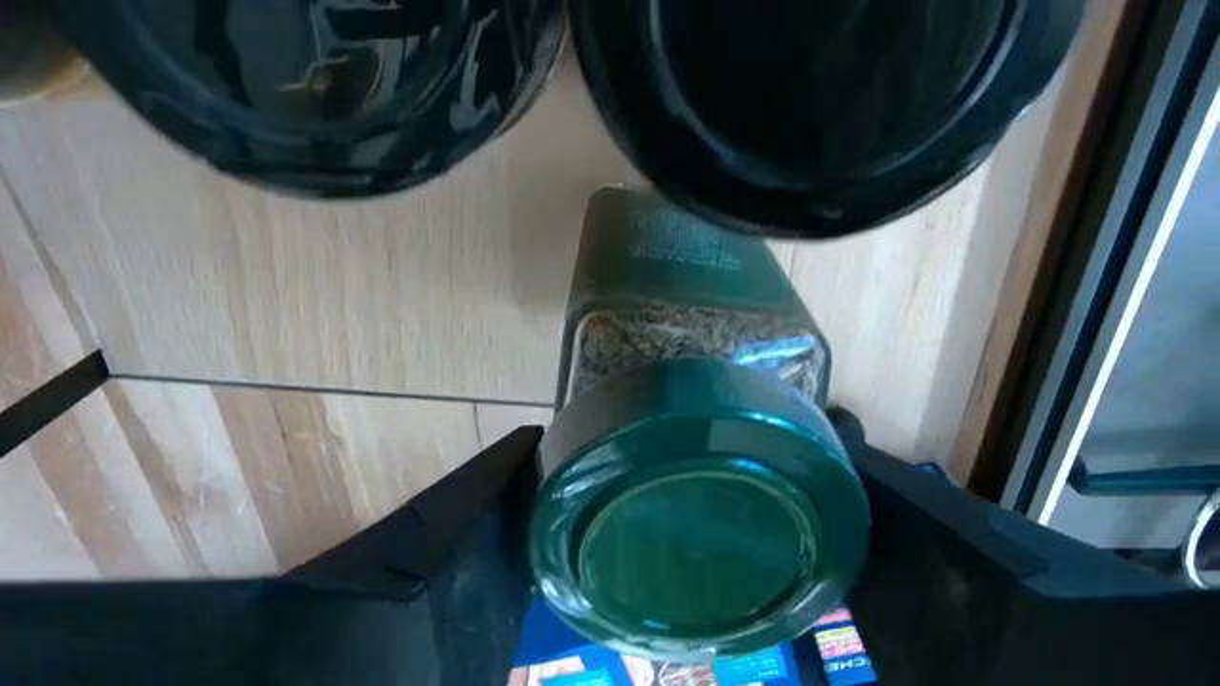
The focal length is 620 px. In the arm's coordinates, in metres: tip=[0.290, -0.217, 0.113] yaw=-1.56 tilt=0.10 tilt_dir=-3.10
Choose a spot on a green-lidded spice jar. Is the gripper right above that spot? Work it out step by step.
Green-lidded spice jar: pixel (700, 523)
Going straight down, the gripper lands at: (681, 451)
Offset right in the image ≈ -0.002 m
Offset up in the image ≈ 0.013 m (measured in the arm's xy plane; from this camera angle, the point appears below the landing spot)
Image right, in the arm's axes = (cos(yaw), sin(yaw)) = (cos(-1.56), sin(-1.56)) = (0.011, -1.000)
Image up, in the arm's axes = (-sin(yaw), cos(yaw)) = (1.000, 0.011)
Move = offset right × image right + offset up × image up = -0.002 × (0.011, -1.000) + 0.013 × (1.000, 0.011) = (0.013, 0.002) m
Target = tip + move = (0.290, -0.217) + (0.013, 0.002) = (0.303, -0.215) m
Length of the move = √(0.013² + 0.002²) = 0.013 m
Lined up (within 0.02 m)? 0.013 < 0.02, so yes
